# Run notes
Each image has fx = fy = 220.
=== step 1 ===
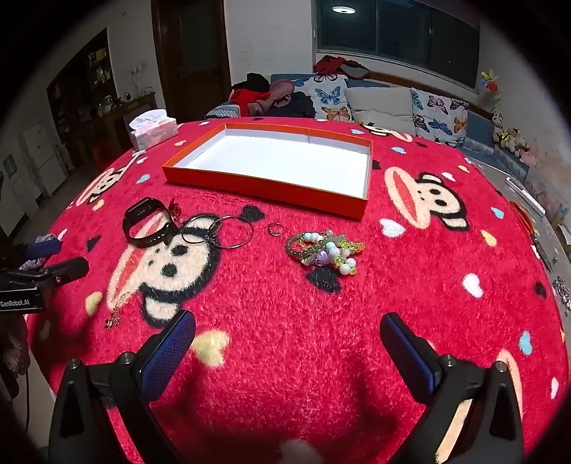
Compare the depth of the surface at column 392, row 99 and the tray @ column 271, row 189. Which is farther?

The surface at column 392, row 99 lies farther out.

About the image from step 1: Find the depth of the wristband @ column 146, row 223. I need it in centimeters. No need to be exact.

25 cm, roughly.

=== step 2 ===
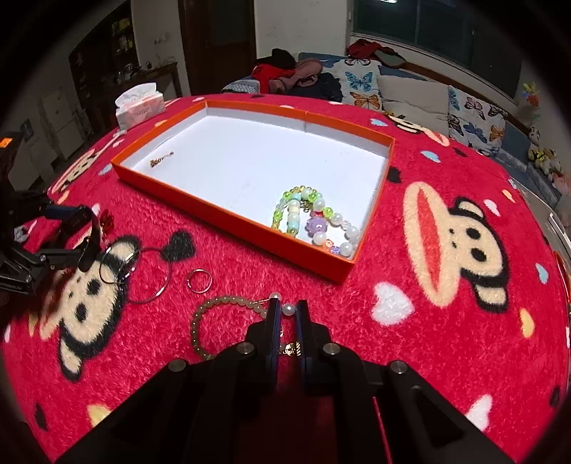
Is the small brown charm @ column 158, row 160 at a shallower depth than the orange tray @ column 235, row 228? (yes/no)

no

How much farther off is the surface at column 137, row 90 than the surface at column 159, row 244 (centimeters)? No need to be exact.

The surface at column 137, row 90 is farther by 18 cm.

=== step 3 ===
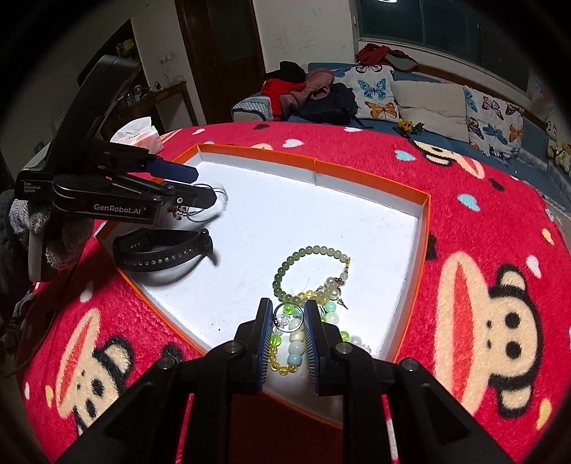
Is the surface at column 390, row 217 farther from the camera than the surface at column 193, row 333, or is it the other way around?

That's the surface at column 390, row 217.

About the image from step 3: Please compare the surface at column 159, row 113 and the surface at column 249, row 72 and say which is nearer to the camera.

The surface at column 249, row 72 is closest.

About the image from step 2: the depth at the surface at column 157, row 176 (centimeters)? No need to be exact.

About 21 cm from the camera.

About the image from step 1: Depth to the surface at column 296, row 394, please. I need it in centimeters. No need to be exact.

12 cm from the camera.

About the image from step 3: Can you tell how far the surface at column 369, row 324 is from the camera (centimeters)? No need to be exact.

It's about 13 cm away.

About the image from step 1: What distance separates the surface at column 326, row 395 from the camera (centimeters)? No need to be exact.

12 cm or so.

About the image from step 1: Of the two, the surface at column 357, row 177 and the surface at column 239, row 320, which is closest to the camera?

The surface at column 239, row 320.

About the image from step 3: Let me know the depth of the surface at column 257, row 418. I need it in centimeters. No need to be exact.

The camera is 10 cm from the surface at column 257, row 418.

